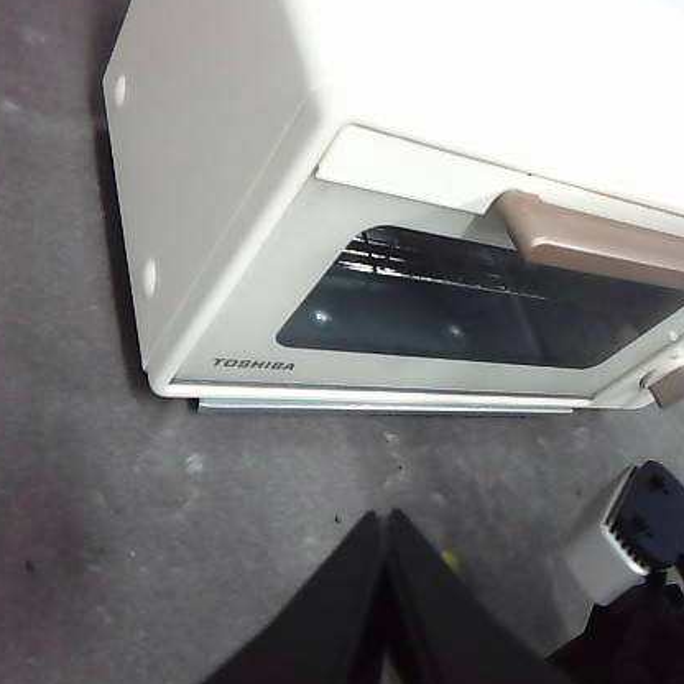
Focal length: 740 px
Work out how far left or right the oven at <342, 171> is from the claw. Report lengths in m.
left by 0.015 m
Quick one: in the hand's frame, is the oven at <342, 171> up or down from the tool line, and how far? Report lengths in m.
up by 0.041 m
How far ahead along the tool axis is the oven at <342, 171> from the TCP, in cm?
14.3 cm
